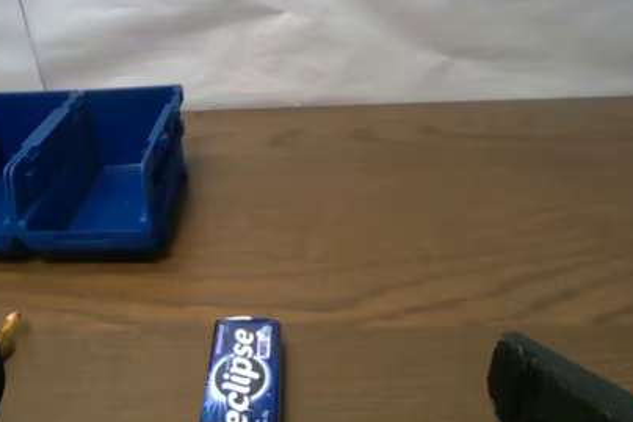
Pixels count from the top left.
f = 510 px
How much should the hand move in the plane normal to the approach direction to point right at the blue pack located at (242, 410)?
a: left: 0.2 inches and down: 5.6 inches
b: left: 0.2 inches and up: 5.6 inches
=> a
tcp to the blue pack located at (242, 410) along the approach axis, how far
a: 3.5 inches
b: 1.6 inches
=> a
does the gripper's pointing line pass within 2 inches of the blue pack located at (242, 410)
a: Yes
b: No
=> b
